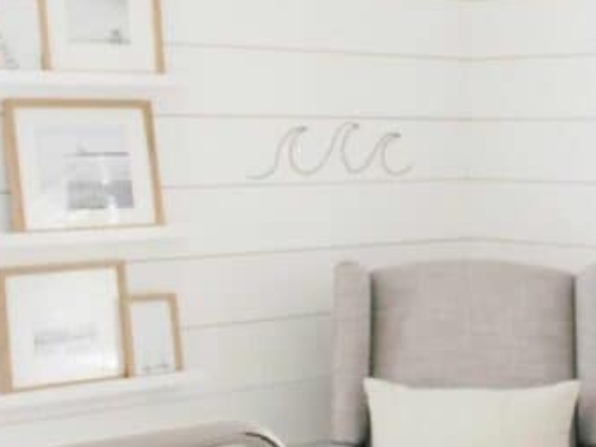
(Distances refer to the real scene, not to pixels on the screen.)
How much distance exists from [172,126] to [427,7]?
36.5 inches

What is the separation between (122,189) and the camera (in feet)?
11.6

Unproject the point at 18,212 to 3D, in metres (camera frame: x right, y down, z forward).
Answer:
(-0.57, -0.02, 3.34)

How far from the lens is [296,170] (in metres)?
3.96

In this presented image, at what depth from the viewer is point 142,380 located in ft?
11.7

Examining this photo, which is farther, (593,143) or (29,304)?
(593,143)

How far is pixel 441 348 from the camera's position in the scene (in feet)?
12.4

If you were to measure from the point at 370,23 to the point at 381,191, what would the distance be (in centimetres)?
42

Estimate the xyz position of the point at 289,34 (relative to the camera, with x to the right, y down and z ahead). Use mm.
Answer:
(-22, -454, 3942)

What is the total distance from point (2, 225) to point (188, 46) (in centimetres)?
65

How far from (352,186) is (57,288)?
95cm

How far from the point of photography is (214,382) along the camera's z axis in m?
3.80

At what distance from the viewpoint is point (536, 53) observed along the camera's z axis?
423 cm

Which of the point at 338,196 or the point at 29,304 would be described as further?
the point at 338,196

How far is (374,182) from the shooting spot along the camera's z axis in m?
4.15

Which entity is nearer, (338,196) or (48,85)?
(48,85)

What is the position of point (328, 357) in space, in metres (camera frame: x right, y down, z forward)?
(0.07, 0.34, 4.07)

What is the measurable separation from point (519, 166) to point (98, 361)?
135cm

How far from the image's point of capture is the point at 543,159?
166 inches

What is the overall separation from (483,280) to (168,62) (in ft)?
2.91

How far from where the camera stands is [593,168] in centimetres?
412
